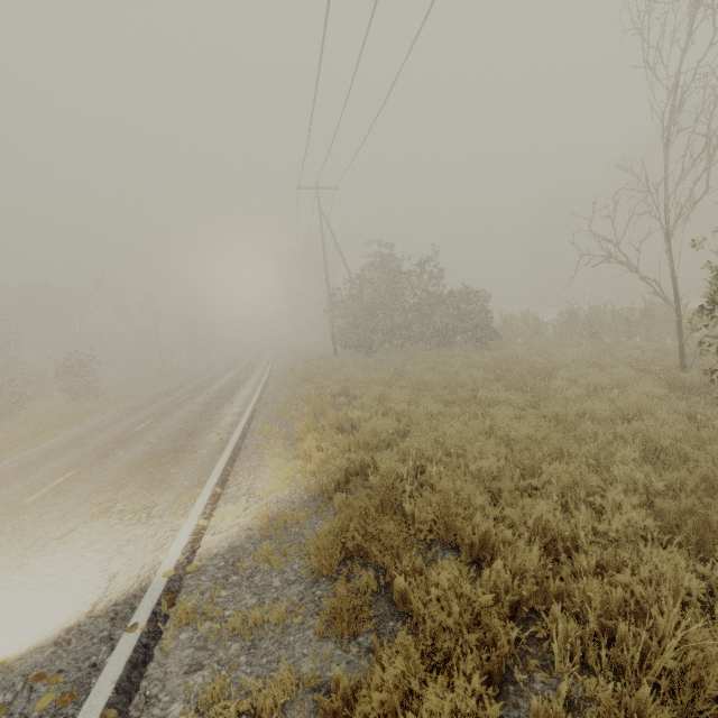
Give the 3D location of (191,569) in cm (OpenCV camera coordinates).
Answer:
(-206, 258, 441)

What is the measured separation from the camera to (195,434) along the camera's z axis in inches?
405

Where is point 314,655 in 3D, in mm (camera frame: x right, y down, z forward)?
(-373, 2499, 3023)

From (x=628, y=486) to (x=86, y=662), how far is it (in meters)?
6.02

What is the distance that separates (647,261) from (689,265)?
14.5 feet

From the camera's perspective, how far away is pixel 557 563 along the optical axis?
11.8ft

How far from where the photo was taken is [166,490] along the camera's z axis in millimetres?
6645

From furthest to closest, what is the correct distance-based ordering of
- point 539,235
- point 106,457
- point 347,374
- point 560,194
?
point 539,235 > point 560,194 > point 347,374 > point 106,457

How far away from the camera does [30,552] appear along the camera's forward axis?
5098 mm

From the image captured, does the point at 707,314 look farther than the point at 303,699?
Yes

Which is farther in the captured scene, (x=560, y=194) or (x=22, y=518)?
(x=560, y=194)

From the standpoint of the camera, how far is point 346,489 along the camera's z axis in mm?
5984

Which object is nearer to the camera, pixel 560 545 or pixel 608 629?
pixel 608 629

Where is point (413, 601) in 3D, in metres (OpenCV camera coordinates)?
(0.47, 2.09, 3.09)

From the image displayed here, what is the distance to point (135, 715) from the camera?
9.17ft

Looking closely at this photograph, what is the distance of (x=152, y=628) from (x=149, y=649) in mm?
218

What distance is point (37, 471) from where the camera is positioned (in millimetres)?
9055

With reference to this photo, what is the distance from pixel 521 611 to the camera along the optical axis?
10.4 ft

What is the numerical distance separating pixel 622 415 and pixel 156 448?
10509mm

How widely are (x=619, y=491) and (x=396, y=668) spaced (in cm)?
337

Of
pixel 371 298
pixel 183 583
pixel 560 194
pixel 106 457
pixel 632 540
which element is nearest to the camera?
pixel 632 540

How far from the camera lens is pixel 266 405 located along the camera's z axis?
43.9 ft
